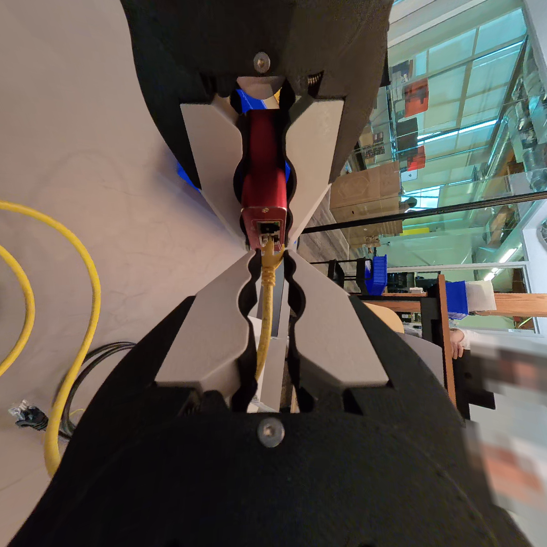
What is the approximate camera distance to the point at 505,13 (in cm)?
322.4

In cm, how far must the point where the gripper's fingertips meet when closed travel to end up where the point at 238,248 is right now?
39.1

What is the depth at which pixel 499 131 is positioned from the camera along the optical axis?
4535 mm

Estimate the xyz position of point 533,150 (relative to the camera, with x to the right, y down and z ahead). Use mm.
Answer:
(4059, -1917, 3587)

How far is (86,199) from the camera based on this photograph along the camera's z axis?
28.3cm

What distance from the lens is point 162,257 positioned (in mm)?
368

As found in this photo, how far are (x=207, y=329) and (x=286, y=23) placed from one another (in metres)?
0.10

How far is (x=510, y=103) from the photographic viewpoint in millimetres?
4067

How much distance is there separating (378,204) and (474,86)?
11.156 feet

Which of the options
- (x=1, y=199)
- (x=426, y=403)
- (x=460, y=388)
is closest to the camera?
(x=426, y=403)

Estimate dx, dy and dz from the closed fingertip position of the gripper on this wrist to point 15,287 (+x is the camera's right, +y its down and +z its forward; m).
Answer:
(-0.257, 0.029, 0.076)

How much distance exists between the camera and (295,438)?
0.05m

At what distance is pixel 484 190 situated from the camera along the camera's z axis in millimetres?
4053

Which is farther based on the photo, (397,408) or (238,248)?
(238,248)

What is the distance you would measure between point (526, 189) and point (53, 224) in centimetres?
490.2

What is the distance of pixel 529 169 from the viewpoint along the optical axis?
3.59 metres

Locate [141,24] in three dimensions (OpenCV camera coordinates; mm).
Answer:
(-44, -83, 77)

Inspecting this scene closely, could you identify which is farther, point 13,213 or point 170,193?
point 170,193

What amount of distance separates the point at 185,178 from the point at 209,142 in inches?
12.89

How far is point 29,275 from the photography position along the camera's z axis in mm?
238

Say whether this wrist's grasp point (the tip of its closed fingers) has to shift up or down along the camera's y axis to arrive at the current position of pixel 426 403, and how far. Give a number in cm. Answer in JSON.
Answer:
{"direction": "down", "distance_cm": 4.8}

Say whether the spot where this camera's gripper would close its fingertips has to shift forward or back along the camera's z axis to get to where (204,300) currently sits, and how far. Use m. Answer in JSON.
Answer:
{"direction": "back", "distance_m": 0.061}

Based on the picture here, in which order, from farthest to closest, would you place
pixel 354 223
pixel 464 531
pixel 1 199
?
1. pixel 354 223
2. pixel 1 199
3. pixel 464 531

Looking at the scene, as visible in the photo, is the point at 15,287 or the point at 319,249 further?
the point at 319,249

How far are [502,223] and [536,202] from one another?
1294 millimetres

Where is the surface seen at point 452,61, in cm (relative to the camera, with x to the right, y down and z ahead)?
(303.4, -358.8, 388.2)

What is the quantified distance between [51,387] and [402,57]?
5766 millimetres
